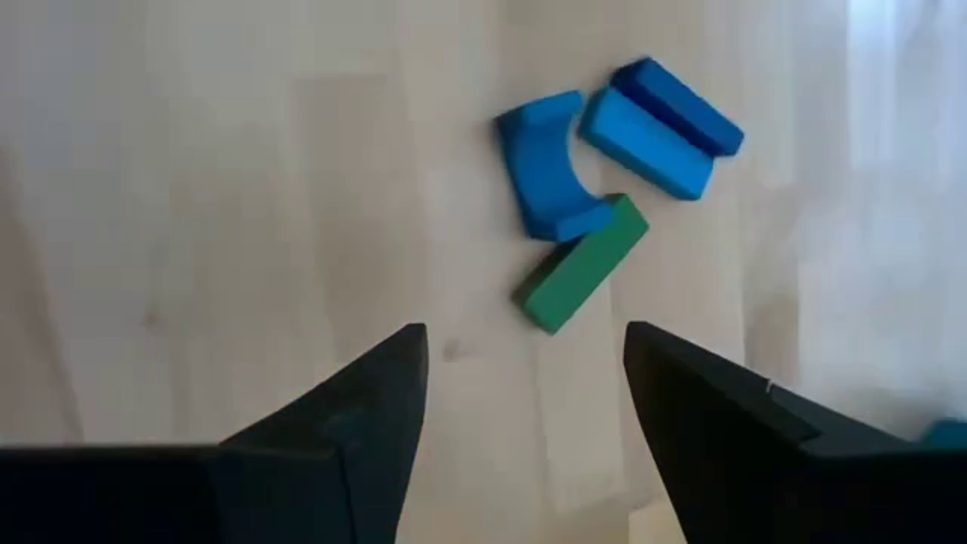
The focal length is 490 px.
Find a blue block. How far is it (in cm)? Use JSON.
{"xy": [623, 130], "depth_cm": 23.4}
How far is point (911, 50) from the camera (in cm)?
32.7
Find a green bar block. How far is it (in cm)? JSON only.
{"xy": [559, 286], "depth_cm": 23.2}
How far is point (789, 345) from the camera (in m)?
0.312
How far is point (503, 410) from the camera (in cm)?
24.3
